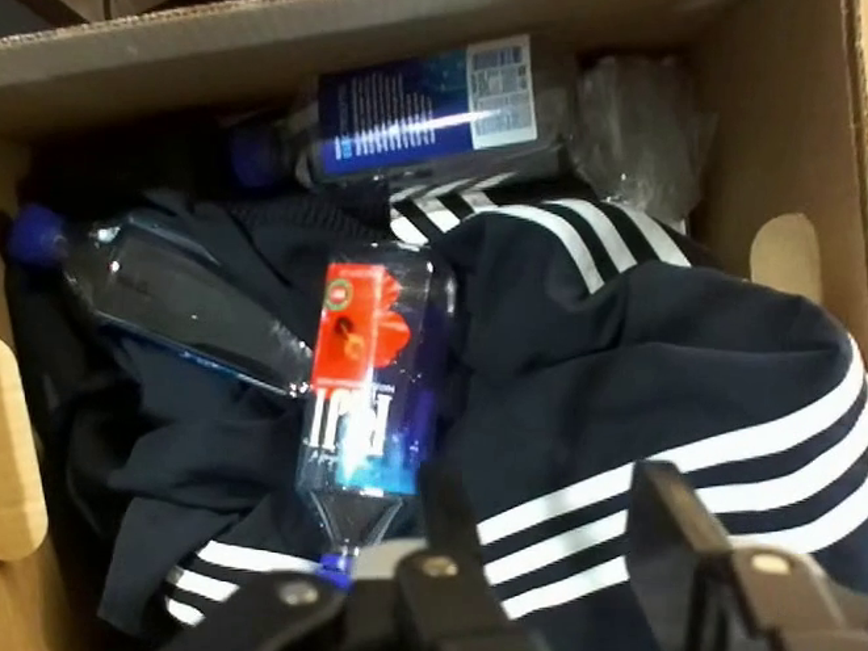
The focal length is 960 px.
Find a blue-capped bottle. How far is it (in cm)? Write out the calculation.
Position in the image: (386, 311)
Opposite edges: (308, 404), (435, 423)
Size in the image = sqrt((435 - 308)^2 + (423 - 404)^2) = 128 px
True size ≈ 6.6 cm
Depth = focal length * true size / size in the image = 960 * 6.6 / 128 = 49.5 cm
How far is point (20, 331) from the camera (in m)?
0.50
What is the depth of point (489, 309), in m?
0.48
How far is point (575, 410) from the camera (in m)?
0.43
